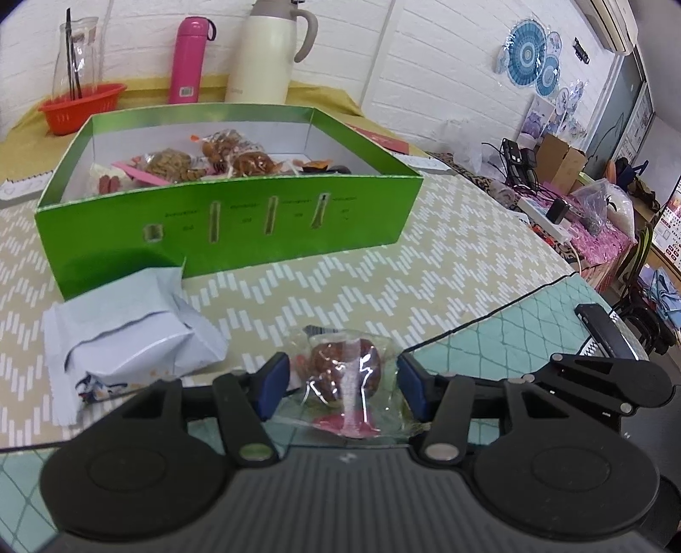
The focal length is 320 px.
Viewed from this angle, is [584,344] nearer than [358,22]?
Yes

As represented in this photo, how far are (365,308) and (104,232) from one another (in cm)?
17.0

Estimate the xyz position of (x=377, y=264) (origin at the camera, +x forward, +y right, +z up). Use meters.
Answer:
(0.254, 0.021, 0.015)

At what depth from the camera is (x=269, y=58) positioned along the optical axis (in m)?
0.474

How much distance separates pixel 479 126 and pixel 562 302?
38.97 inches

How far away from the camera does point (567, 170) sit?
1.196 metres

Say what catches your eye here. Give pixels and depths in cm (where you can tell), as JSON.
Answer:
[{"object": "green box", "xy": [221, 221], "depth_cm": 17.4}, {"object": "cream thermos jug", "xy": [268, 55], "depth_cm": 47.0}, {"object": "brown snack", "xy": [345, 374], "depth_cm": 13.7}, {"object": "pale blue pouch", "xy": [132, 332], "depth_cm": 12.0}, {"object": "pink flask", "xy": [187, 64], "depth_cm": 43.1}, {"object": "red basket", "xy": [81, 106]}]

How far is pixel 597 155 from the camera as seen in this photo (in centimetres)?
175.6

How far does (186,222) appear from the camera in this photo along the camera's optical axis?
0.524ft

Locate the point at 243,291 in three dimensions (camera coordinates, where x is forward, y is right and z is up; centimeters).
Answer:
(19.5, -6.9, -0.5)

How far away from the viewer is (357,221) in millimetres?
238

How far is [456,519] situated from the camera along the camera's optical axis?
0.131 feet

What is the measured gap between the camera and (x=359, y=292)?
0.738 feet

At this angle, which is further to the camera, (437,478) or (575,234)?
(575,234)

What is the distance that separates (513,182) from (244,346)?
43.10 inches

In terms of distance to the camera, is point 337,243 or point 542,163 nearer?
point 337,243

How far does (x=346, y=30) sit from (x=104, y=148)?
0.637 m

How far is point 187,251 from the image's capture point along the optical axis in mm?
174
